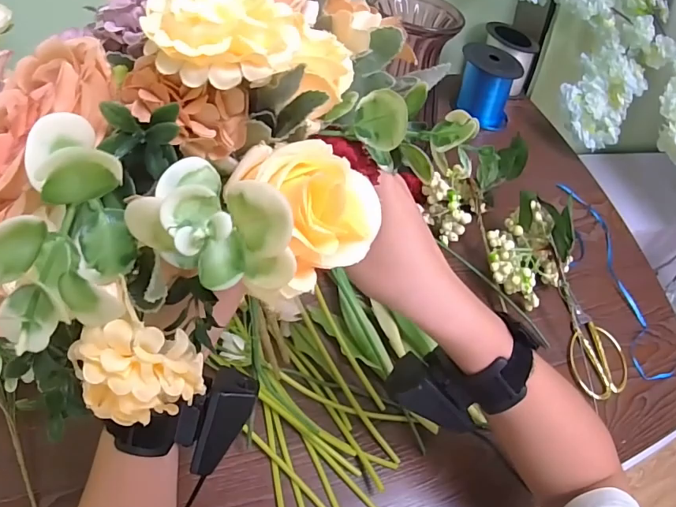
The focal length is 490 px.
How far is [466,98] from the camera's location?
681 mm

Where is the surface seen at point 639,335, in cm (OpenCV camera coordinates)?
(37.9, 7.4, 51.0)

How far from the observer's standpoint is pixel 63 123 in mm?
109

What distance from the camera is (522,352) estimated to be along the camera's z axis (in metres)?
0.273

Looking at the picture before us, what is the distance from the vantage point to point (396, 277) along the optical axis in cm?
25.4

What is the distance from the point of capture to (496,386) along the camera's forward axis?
0.268m

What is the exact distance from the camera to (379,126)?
0.180 meters

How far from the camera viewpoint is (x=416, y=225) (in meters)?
0.259

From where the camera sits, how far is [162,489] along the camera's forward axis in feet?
0.872

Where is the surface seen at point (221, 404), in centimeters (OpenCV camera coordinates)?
(-6.6, 8.7, 26.6)

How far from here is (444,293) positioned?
10.27 inches

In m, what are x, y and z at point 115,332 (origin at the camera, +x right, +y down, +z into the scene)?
(-0.065, 0.022, 0.130)
